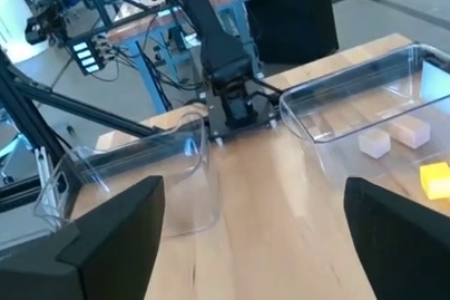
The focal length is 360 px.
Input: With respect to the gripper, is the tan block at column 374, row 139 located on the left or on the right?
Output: right
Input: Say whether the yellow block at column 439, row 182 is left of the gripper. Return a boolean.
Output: false
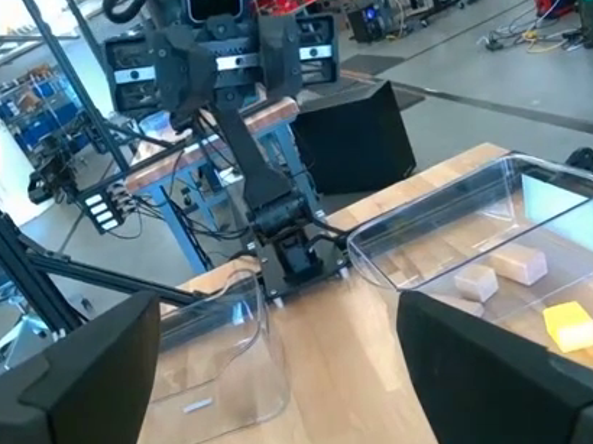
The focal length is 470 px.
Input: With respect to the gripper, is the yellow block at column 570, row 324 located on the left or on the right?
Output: right
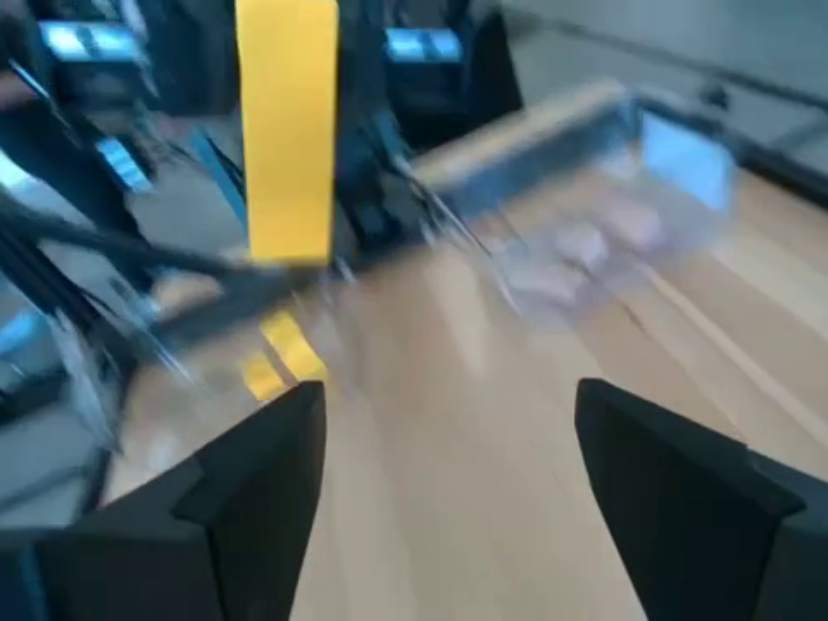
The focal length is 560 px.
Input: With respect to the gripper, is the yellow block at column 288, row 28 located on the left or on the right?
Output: left
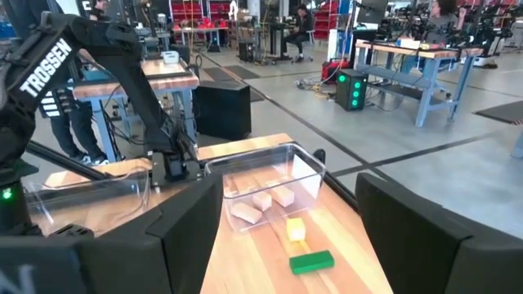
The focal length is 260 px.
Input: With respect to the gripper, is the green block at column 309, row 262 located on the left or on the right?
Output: right
